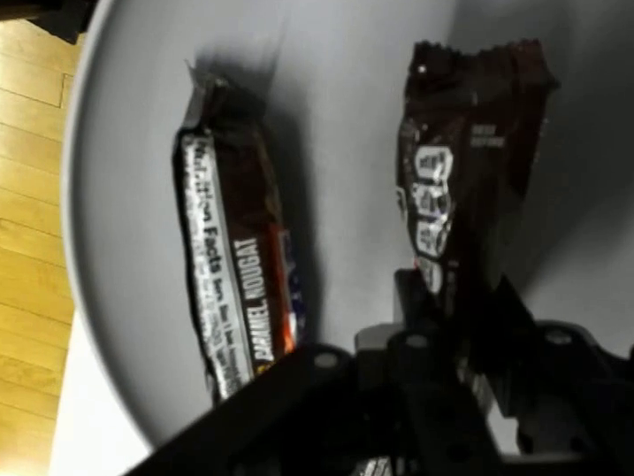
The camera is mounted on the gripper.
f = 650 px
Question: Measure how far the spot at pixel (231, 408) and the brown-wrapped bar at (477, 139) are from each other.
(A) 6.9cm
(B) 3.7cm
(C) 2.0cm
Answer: (A)

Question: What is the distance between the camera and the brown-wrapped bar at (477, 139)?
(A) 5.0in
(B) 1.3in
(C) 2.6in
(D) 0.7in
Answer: (A)

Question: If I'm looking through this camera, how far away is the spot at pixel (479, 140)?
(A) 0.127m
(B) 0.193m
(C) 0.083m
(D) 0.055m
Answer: (A)

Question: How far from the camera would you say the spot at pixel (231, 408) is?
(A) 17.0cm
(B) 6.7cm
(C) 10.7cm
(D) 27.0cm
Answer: (C)

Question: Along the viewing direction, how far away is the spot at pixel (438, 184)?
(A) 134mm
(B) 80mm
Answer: (A)

